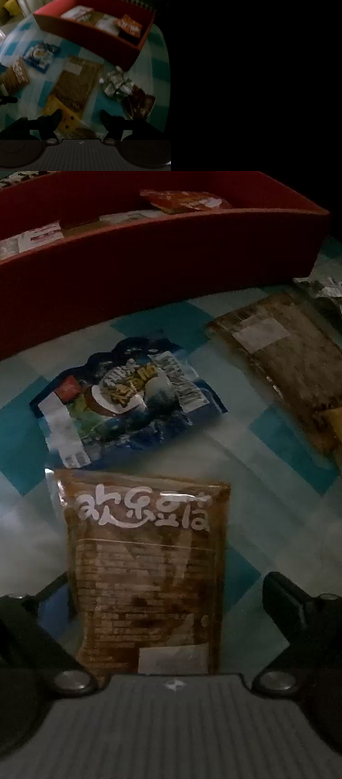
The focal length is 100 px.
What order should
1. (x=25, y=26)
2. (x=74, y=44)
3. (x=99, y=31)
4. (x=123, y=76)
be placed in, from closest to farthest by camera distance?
1. (x=99, y=31)
2. (x=123, y=76)
3. (x=74, y=44)
4. (x=25, y=26)

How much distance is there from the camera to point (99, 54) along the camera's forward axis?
18.8cm

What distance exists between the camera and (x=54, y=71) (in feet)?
0.630

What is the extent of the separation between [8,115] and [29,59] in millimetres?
150

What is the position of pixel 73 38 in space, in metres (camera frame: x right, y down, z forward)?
(-0.024, -0.102, 0.194)

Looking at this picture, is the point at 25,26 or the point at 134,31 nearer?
the point at 134,31

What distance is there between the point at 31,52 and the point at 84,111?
18.8cm

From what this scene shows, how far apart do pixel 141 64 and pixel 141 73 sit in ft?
0.070

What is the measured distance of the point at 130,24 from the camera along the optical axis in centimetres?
18.9

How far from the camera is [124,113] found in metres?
0.157

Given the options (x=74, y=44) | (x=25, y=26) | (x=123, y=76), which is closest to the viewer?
(x=123, y=76)

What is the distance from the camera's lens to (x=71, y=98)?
0.170m

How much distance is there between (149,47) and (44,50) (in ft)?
0.841

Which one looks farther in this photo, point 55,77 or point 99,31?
point 55,77

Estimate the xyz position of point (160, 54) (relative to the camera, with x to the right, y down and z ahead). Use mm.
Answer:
(188, -79, 184)

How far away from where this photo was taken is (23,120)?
0.077m

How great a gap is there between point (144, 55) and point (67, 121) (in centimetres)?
21.3

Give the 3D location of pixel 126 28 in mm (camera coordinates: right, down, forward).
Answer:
(96, -133, 184)

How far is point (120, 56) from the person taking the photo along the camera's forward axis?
150mm

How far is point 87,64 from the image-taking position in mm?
185

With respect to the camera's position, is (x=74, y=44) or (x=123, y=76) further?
(x=74, y=44)

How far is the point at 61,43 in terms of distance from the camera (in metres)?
0.216

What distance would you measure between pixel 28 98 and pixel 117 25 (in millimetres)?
261
